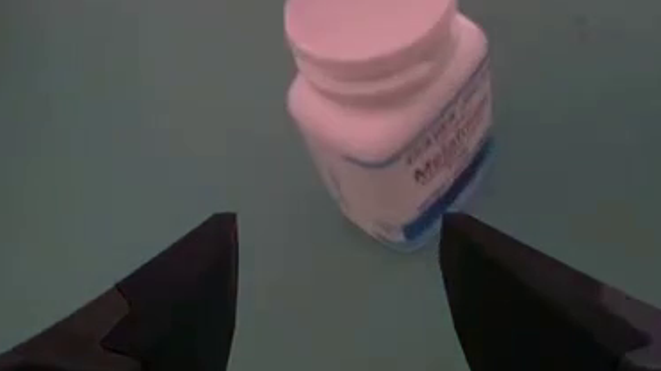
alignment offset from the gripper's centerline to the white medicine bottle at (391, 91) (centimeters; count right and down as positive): (+1, -2)
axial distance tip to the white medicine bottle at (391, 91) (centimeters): 3
